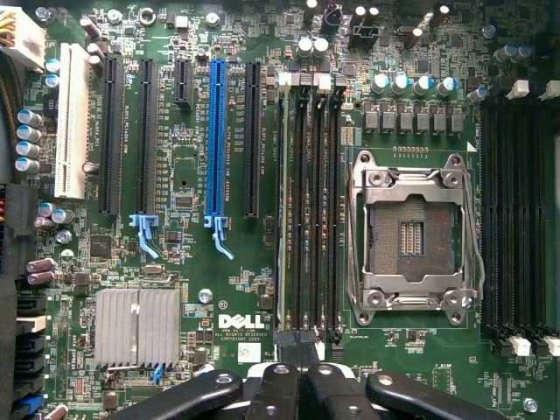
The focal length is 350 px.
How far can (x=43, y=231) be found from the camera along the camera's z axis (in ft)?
0.660

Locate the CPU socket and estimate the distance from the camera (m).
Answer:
(411, 232), 0.208 m

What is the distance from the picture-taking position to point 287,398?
0.083 m

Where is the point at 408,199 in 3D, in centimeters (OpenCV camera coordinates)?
(7.8, -0.9, 20.7)

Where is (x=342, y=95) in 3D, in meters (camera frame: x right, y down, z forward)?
(0.037, -0.068, 0.198)

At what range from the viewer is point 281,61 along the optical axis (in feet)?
0.694

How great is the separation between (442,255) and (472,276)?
23 millimetres

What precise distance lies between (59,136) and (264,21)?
0.138 m

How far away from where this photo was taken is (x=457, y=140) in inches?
8.41

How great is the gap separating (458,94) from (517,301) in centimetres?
13.3

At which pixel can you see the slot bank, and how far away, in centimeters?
(319, 210), 20.6 centimeters

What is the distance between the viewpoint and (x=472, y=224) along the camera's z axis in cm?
20.7

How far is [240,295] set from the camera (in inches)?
8.08

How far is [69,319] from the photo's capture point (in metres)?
0.201

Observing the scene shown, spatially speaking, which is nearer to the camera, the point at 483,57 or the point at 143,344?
the point at 143,344

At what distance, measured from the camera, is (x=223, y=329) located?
204mm

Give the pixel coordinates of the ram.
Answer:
[283, 210]

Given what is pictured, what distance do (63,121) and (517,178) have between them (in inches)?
10.65
